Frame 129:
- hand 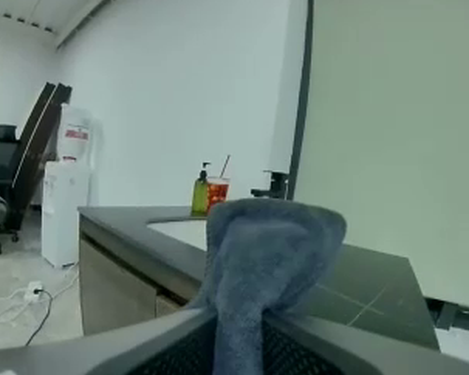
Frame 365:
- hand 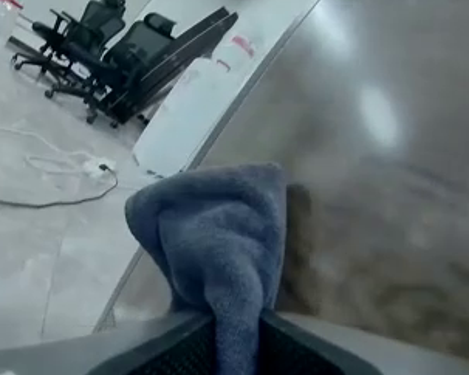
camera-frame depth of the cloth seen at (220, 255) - 99 mm
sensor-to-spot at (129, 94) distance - 2010 mm
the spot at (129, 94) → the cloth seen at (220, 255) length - 2331 mm
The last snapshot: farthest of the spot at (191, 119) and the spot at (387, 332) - the spot at (191, 119)
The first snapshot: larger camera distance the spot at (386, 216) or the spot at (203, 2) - the spot at (203, 2)
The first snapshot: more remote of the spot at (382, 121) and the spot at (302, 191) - the spot at (302, 191)
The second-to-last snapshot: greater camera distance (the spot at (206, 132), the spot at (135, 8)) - the spot at (135, 8)
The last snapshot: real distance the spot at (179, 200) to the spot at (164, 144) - 1364 mm
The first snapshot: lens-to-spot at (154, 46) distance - 1342 mm
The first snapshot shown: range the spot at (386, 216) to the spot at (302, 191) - 365 mm
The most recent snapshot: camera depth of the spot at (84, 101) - 1612 mm
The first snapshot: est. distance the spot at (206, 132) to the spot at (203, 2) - 800 mm
